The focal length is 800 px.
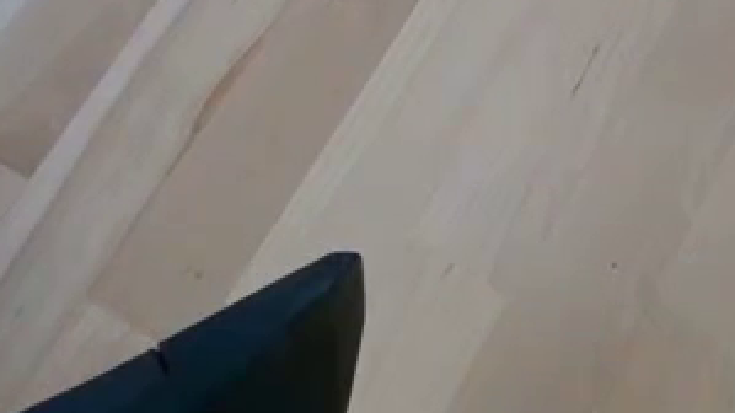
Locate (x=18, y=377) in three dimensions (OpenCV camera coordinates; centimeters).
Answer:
(-12.9, 6.4, 33.7)

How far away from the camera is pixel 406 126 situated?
324mm

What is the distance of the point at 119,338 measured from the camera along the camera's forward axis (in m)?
0.332

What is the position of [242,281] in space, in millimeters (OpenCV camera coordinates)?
(-46, 29, 327)

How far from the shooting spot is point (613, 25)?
0.314m

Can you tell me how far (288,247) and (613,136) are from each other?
13.6cm

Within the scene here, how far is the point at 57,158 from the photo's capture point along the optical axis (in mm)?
349

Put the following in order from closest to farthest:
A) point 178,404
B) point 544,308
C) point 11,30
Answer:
point 178,404, point 544,308, point 11,30

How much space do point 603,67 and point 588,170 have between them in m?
0.044

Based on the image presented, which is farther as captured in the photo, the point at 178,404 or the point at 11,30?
the point at 11,30

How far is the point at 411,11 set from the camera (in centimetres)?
33.1

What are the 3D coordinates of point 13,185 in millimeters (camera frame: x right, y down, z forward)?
(-137, -9, 350)

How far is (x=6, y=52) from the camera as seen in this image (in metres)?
0.361

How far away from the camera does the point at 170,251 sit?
0.334 metres

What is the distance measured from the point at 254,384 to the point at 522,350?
0.237 metres

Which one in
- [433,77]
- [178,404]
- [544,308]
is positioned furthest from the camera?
[433,77]

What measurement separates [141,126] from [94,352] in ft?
0.294

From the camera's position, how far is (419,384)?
30.8cm

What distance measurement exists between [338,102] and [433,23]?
0.051 metres

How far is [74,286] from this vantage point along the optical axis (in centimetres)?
33.9

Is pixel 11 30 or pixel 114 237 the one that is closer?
pixel 114 237

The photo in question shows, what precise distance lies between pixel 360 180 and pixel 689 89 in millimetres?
138

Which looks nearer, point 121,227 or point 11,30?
point 121,227
